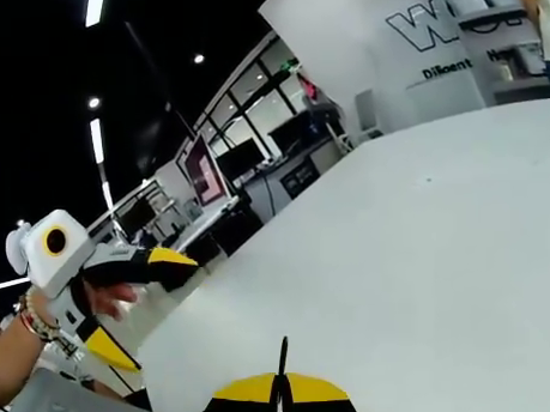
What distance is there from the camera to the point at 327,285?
0.321 m

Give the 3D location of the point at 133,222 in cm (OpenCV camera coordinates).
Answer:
(-204.6, 16.1, 327.7)

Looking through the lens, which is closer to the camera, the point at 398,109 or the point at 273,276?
the point at 273,276

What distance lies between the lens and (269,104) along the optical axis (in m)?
3.798

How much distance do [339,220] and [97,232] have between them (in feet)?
18.728

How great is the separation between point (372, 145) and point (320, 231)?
0.658 m

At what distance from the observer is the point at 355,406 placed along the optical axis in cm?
14.4

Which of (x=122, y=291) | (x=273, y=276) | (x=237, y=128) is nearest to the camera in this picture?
(x=122, y=291)

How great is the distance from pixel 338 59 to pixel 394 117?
0.766 m

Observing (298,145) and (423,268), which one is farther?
(298,145)

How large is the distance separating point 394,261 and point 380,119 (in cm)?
212.3

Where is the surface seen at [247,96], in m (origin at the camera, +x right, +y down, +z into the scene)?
(-0.455, -1.839, 3.931)

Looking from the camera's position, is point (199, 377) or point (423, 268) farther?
point (199, 377)

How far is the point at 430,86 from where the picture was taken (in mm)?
871

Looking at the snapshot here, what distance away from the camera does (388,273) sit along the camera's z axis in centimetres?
27.0

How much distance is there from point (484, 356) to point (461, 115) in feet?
2.992

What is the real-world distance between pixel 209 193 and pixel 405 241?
721 millimetres

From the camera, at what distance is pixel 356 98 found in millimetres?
2186

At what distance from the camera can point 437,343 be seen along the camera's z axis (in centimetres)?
15.2

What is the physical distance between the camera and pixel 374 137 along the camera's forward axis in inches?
84.18

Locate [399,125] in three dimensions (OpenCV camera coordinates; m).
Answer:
(1.050, -0.737, 1.929)

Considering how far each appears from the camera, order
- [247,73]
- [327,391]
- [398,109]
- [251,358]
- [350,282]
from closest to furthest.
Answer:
1. [327,391]
2. [251,358]
3. [350,282]
4. [398,109]
5. [247,73]

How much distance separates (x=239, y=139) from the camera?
451.9cm
